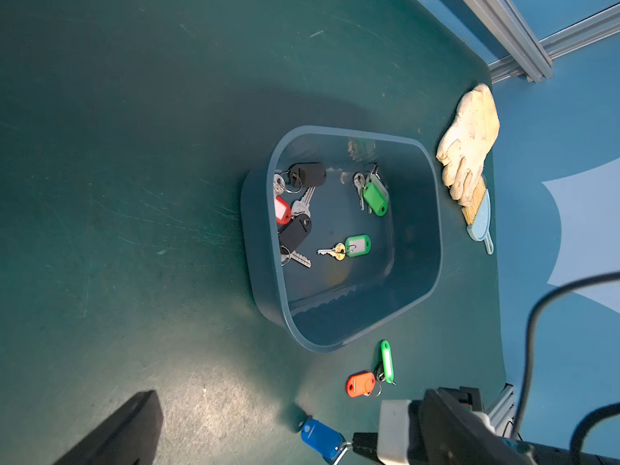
Question: To drag a selection box from the center of the green-tagged key located at [357, 244] to the center of the black-tagged key located at [308, 174] in top-origin pixel coordinates, would the y displacement be positive or negative?
Answer: negative

Question: Pulling a blind down over this picture from the top, which disappears first: the green-tagged key located at [357, 244] or the black-tagged key located at [308, 174]?
Answer: the black-tagged key

